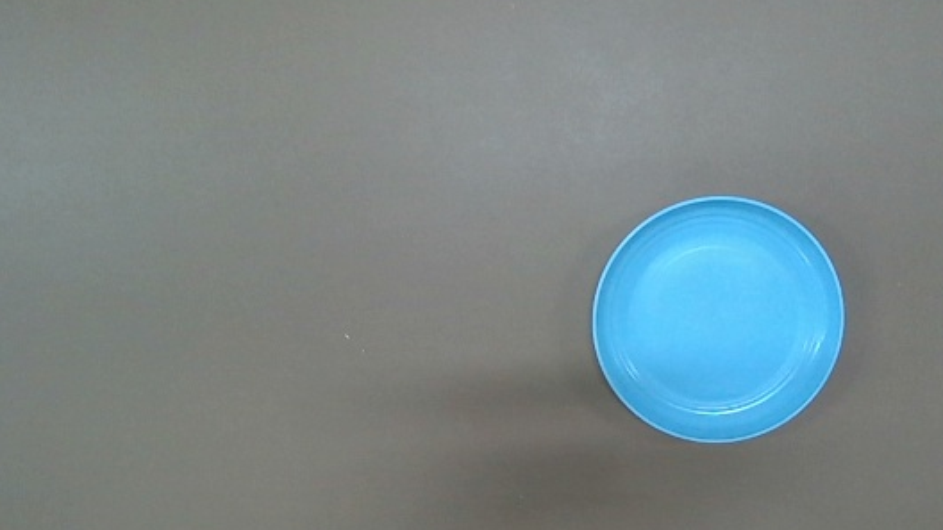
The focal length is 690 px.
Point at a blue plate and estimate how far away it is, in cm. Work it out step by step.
Pixel: (718, 302)
Opposite edges: (593, 319), (843, 319)
Size in the image = 843 - 593 = 250 px
Physical size: about 19.6 cm
Distance = focal length * physical size / size in the image = 690 * 19.6 / 250 = 54.1 cm
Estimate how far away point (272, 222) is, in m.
0.577
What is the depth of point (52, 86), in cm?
57.1
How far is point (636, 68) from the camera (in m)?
0.550
